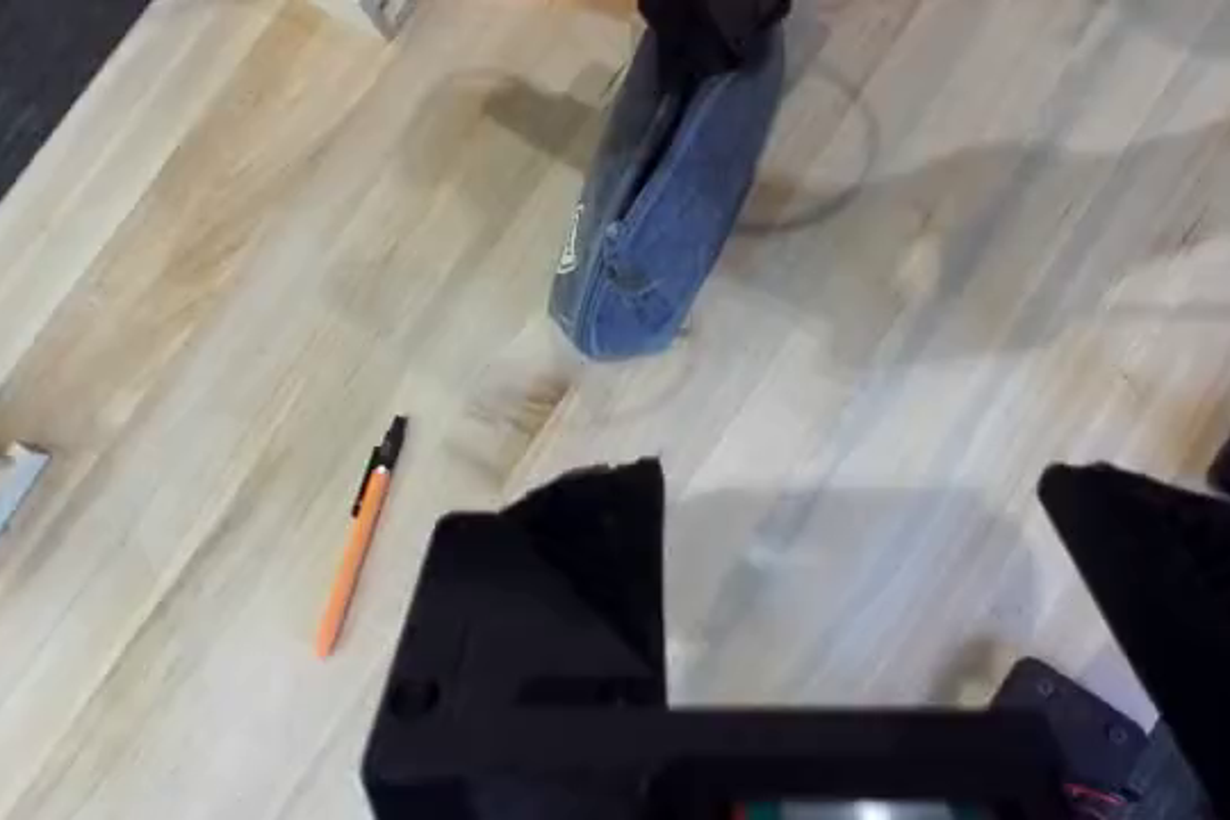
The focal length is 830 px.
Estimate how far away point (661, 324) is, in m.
0.463
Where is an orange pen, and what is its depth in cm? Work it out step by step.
Position in the image: (386, 454)
Edge pixels: (319, 654), (397, 418)
Size in pixels = √((397 − 319)² + (654 − 418)²) = 249 px
Actual size ≈ 14.3 cm
Depth = focal length × actual size ÷ size in pixels = 830 × 14.3 ÷ 249 = 47.7 cm
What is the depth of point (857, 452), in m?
0.463
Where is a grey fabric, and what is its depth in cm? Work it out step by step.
Position in the image: (668, 178)
Edge pixels: (601, 358), (706, 81)
Size in pixels = √((706 − 601)² + (358 − 81)²) = 296 px
Actual size ≈ 15.1 cm
Depth = focal length × actual size ÷ size in pixels = 830 × 15.1 ÷ 296 = 42.3 cm
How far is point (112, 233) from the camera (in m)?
0.543
